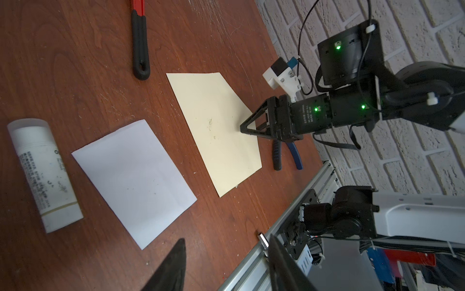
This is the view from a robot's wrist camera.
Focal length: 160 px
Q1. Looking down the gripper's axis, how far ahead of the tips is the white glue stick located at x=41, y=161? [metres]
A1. about 0.068 metres

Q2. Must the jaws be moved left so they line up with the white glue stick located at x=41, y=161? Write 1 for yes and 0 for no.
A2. 1

